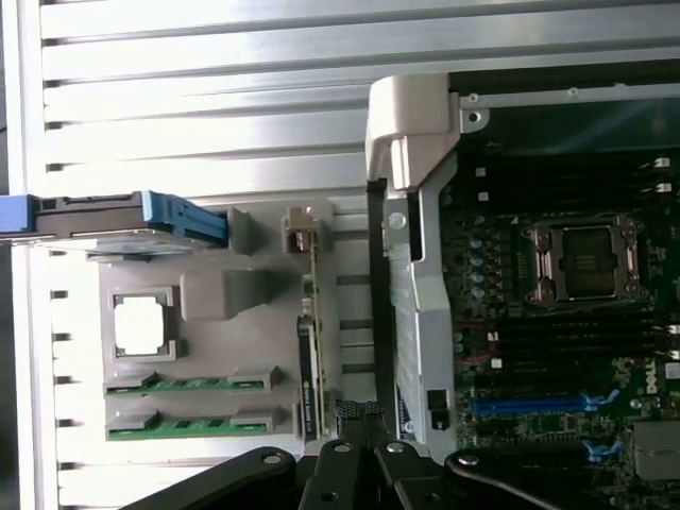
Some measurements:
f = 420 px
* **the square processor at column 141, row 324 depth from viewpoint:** 36.3 cm
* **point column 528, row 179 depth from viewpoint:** 35.2 cm
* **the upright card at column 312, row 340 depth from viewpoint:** 29.7 cm
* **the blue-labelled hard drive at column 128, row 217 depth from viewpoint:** 22.9 cm
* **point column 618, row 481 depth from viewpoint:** 34.7 cm
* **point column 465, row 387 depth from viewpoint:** 35.3 cm
